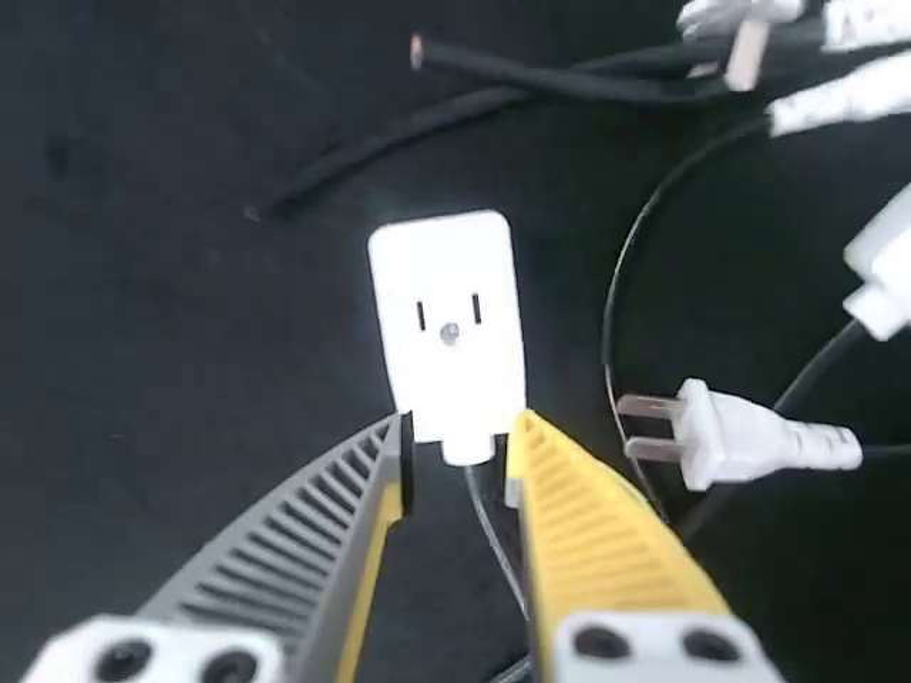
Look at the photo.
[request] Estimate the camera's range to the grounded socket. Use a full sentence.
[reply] Along the camera's viewing axis, the grounded socket is 141 mm out.
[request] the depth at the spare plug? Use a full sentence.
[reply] From where the picture was taken, the spare plug is about 144 mm away.
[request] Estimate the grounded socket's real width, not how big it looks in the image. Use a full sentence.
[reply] To fit around the grounded socket, the fingers should spread 31 mm.
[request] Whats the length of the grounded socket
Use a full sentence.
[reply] Taking its longest dimension, the grounded socket measures about 56 mm.
